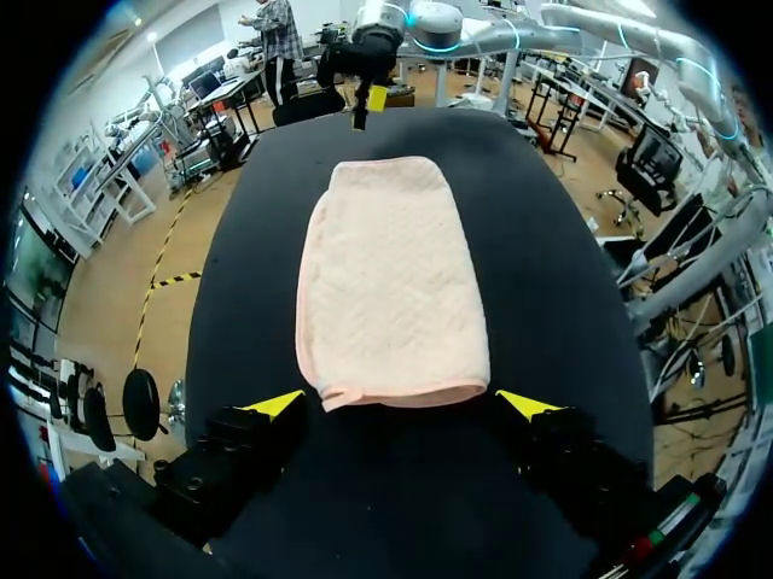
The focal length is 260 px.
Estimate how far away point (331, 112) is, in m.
1.34
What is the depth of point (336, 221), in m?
0.33
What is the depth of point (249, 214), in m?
0.37
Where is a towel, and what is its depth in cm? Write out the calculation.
Location: (389, 284)
Edge pixels: (297, 291), (476, 277)
Size in the image = √((476 − 297)² + (291 − 277)²) = 180 px
Real size ≈ 21.3 cm
Depth = focal length × real size / size in the image = 260 × 21.3 / 180 = 30.8 cm
